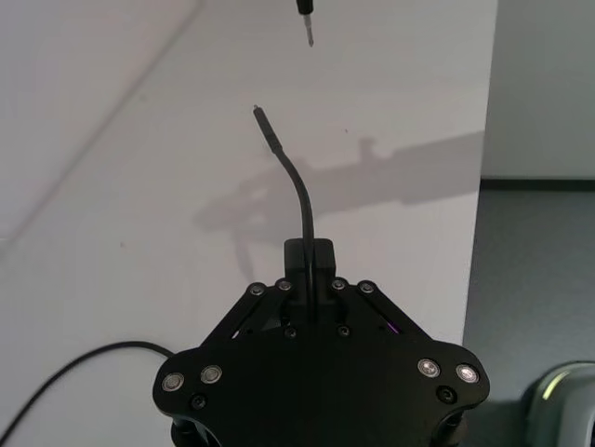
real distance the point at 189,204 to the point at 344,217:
18 cm
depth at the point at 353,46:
49 cm
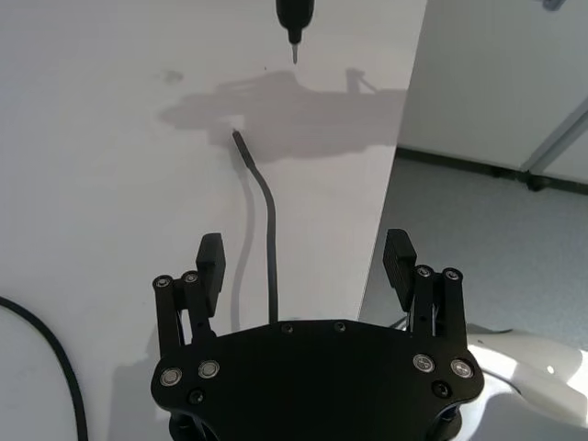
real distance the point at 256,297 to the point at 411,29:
32 cm
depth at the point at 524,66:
89 cm
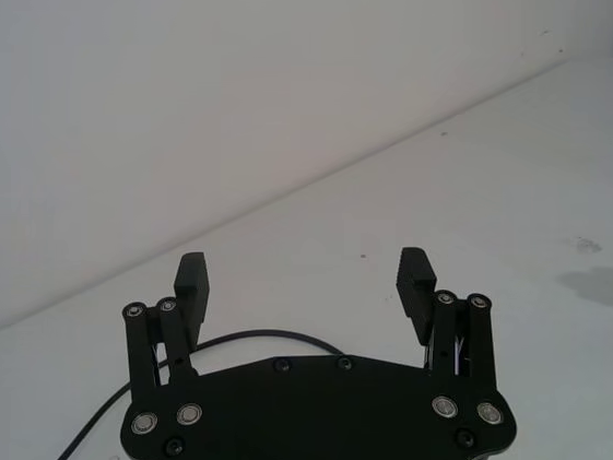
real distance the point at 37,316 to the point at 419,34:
59 cm
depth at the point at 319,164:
59 cm
